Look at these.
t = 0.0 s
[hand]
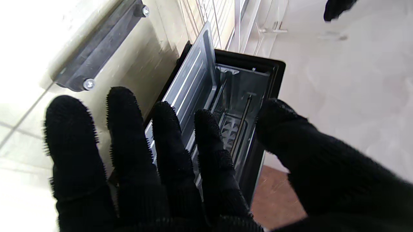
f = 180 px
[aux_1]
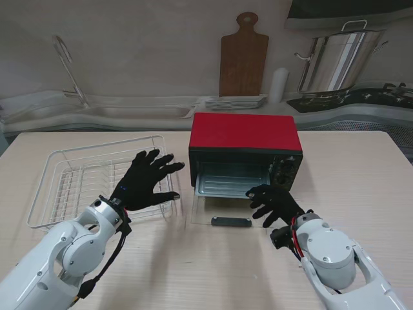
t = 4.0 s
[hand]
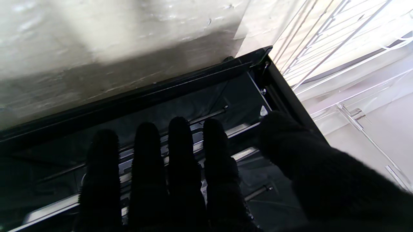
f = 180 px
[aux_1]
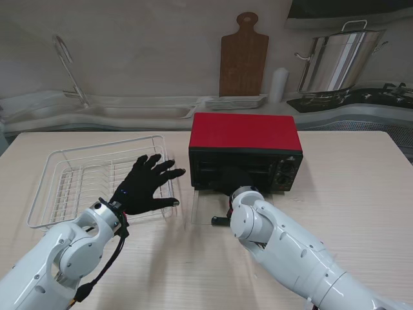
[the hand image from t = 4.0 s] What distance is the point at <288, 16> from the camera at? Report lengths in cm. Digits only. 18.5
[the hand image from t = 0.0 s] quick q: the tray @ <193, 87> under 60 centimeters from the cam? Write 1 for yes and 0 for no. 1
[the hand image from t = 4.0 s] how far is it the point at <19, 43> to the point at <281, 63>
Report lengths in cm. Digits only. 31.2
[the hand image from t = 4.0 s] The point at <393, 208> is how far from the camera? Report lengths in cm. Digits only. 4.8
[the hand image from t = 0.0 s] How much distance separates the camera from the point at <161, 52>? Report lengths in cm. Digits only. 28.9
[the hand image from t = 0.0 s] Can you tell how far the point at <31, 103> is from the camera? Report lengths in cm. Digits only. 14.1
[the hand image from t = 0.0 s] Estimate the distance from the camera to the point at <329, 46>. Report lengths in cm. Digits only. 61.5
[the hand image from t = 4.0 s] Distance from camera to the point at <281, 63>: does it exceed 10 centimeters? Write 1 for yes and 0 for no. 1
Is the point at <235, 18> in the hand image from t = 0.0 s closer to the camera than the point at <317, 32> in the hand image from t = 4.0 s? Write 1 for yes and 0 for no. 0
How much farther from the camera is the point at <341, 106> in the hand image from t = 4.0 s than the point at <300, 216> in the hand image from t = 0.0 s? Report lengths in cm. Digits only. 10.0
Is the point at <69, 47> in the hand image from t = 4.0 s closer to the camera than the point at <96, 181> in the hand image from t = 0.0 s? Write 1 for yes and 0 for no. 0
